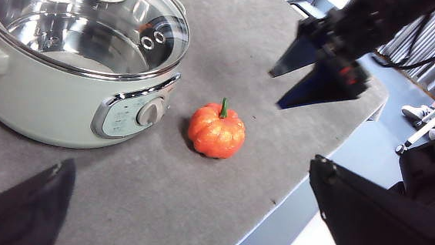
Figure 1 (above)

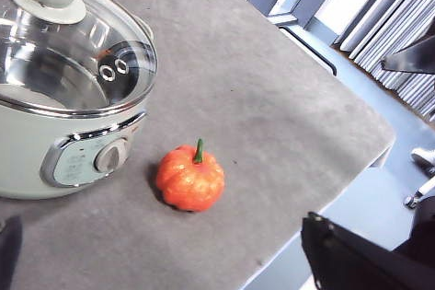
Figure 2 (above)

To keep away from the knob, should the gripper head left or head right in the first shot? right
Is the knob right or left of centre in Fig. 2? left
